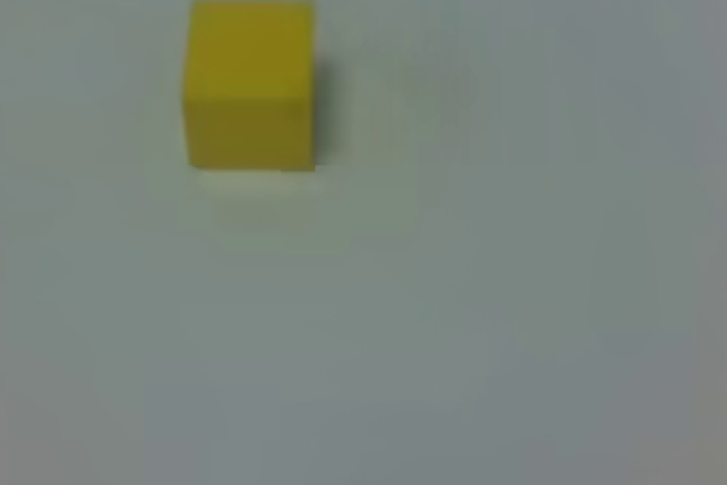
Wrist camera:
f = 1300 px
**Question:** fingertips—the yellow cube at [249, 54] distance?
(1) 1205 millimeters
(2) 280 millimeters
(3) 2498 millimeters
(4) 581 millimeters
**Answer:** (2)

